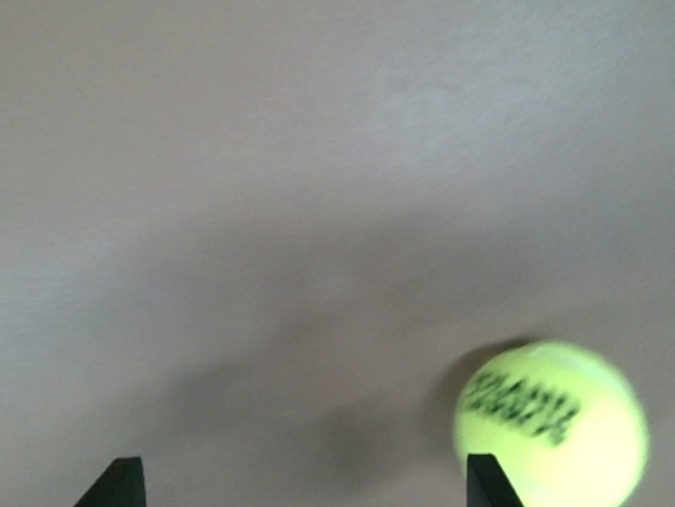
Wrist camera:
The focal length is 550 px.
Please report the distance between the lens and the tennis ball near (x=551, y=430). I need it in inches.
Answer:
7.3 in, roughly.
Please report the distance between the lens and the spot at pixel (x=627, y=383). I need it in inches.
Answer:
9.3 in, roughly.
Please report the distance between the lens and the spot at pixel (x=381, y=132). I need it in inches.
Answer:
9.0 in, roughly.
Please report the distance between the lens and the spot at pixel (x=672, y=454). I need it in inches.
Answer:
9.4 in, roughly.
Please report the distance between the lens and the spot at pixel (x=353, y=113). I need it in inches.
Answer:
9.0 in, roughly.
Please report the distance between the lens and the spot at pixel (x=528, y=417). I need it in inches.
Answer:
7.5 in, roughly.
